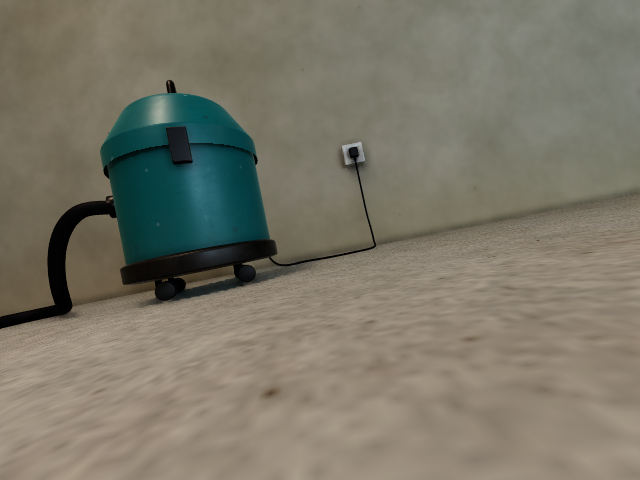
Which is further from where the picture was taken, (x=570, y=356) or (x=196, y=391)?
(x=196, y=391)

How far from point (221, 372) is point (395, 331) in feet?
0.290

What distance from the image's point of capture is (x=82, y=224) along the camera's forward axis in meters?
1.322

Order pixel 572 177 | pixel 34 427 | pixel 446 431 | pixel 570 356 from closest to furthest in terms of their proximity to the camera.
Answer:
1. pixel 446 431
2. pixel 570 356
3. pixel 34 427
4. pixel 572 177

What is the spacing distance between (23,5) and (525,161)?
230.0 centimetres

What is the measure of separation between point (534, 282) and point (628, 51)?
179.3cm

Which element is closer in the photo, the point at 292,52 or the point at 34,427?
the point at 34,427

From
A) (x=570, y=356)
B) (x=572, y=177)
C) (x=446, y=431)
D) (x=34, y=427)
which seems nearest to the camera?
(x=446, y=431)

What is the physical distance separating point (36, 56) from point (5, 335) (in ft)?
4.640

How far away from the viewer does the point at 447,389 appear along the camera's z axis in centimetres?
9.2

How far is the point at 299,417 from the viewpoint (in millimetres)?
93

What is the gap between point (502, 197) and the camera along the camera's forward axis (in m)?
1.282

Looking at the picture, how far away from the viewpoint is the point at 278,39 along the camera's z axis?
131.2 cm

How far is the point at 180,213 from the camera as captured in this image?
587 mm

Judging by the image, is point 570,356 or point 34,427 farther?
point 34,427

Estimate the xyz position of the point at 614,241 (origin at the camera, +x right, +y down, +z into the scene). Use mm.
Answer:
(275, 1, 282)

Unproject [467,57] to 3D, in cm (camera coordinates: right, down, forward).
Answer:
(63.1, -78.1, 129.3)

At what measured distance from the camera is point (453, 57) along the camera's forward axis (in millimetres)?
1294

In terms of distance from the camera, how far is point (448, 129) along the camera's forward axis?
1.291m

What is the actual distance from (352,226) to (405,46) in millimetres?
808

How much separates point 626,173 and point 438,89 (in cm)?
86.4

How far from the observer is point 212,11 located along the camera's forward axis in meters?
1.320

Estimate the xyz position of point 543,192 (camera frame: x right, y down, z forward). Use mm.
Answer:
(946, -201, 1279)
